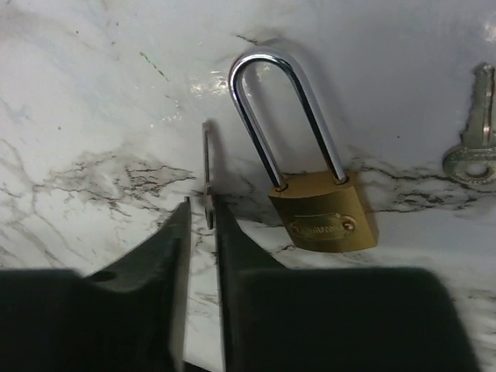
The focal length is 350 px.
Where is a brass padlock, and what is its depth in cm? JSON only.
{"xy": [322, 206], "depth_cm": 10.9}
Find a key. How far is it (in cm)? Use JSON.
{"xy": [470, 163], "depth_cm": 9.3}
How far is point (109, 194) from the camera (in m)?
0.18
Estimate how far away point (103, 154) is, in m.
0.17
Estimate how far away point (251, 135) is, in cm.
11.1
